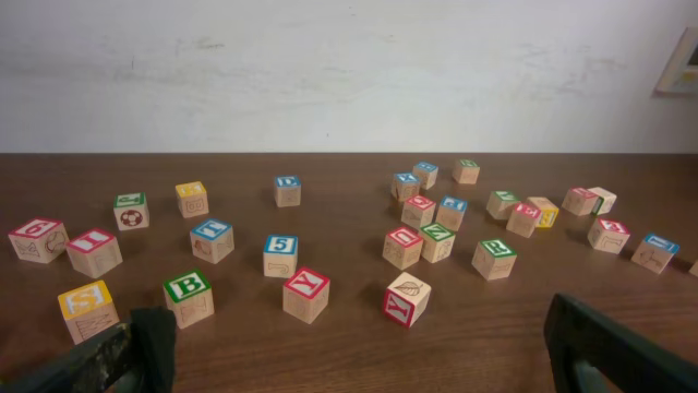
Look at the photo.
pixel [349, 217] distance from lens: 46 centimeters.
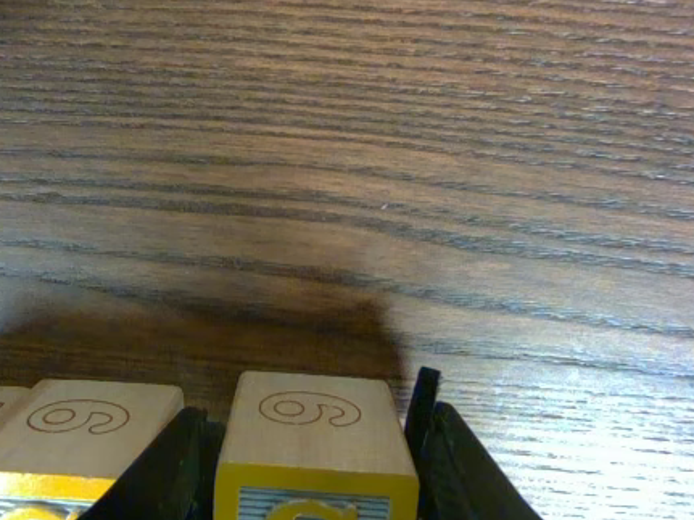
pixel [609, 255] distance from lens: 11 centimeters.
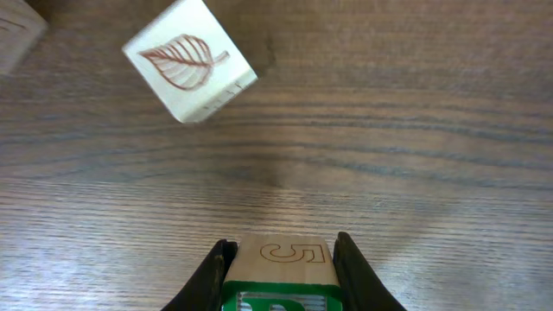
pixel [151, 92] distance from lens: 12 centimeters.
